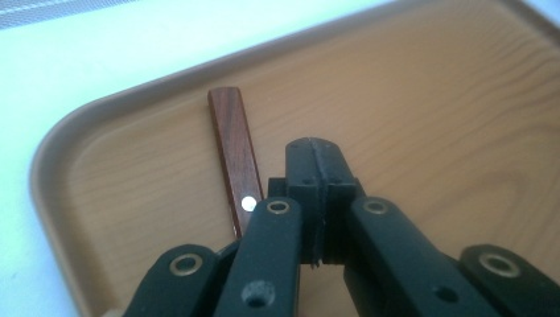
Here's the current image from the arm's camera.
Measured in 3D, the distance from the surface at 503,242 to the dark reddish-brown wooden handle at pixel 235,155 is 15 centimetres.
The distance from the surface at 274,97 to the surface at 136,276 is 11 centimetres.
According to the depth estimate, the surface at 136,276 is 11 centimetres from the camera.
